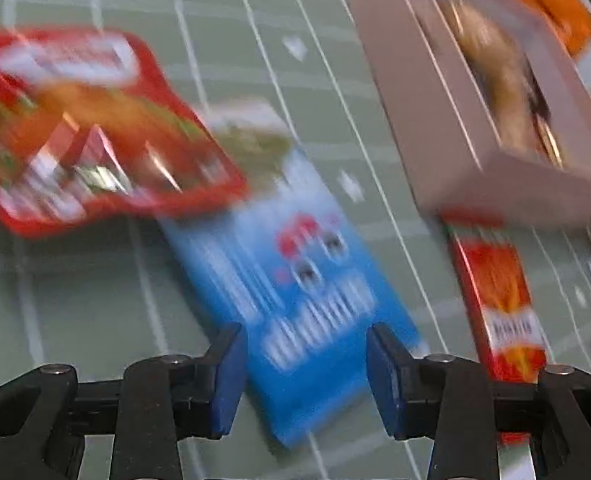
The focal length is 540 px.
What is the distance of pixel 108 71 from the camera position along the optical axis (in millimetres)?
218

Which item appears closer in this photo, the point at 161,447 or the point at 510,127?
the point at 161,447

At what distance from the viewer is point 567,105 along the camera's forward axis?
0.42 metres

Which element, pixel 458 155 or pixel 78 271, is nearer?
pixel 78 271

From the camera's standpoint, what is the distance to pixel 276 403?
0.649ft

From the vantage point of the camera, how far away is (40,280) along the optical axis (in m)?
0.18

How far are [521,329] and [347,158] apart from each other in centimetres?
14.5

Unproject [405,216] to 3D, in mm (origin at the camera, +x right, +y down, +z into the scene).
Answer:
(63, -13, 304)

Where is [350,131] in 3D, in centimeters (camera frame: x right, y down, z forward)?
(3.2, -6.4, 31.1)

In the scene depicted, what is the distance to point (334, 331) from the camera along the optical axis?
0.22m

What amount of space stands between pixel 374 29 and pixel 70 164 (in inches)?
9.89

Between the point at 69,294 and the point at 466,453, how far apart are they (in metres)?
0.16

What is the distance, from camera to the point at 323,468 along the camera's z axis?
20.8 centimetres

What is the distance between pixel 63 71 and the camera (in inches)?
8.01

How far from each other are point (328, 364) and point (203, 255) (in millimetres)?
66

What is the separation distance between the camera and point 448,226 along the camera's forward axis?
12.45 inches

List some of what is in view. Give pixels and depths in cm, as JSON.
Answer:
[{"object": "pink box", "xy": [454, 104], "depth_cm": 28.9}, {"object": "blue packet", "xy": [296, 299], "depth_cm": 22.0}, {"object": "red pouch", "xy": [86, 133], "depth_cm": 18.8}]
